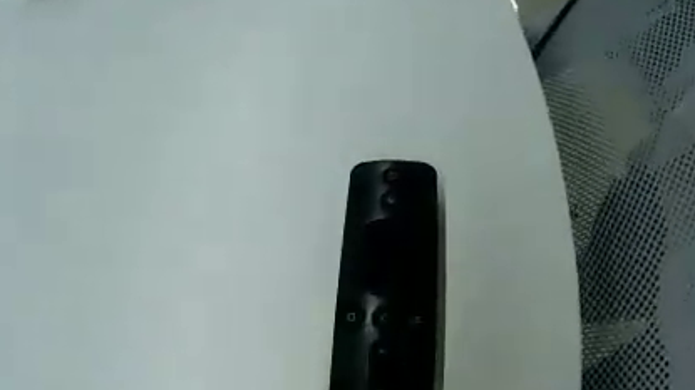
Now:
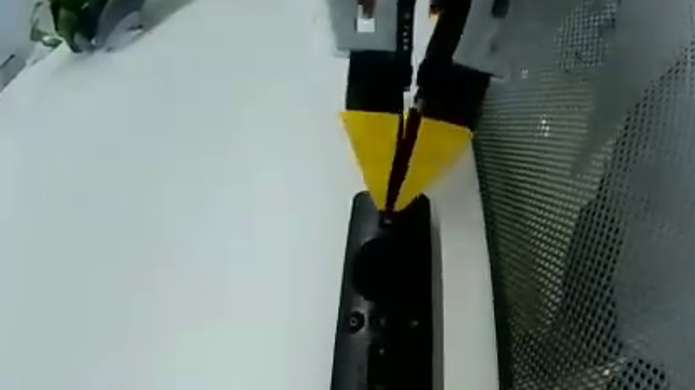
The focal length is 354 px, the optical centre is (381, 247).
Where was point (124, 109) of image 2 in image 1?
[128, 38]
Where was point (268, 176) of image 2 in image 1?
[339, 135]
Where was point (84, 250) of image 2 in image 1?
[99, 220]
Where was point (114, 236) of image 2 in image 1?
[140, 203]
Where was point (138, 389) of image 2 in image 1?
out of view
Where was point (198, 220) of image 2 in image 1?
[256, 184]
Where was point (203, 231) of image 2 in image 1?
[266, 200]
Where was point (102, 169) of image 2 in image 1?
[109, 113]
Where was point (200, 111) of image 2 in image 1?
[232, 43]
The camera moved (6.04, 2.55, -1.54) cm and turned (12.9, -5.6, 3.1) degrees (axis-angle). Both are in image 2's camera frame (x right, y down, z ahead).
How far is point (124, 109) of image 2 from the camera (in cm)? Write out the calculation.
In image 1: (128, 38)
Lens distortion: too large to triangulate
Estimated depth: about 25.9 cm
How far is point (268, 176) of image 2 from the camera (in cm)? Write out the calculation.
In image 1: (339, 135)
Lens distortion: small
With the camera's turn undone = (339, 135) rotated by (-12.9, 5.6, -3.1) degrees = (371, 220)
Disparity in x = 371 - 268 = 103 px
Pixels from centre = 371 - 381 = -10 px
Depth = (focal length * move right - pixels from centre * move ahead) / disparity = (354 * 6.04 - (-10) * (-1.54)) / 103 = (2138.16 - 15.4) / 103 = 2122.76 / 103 = 20.6 cm
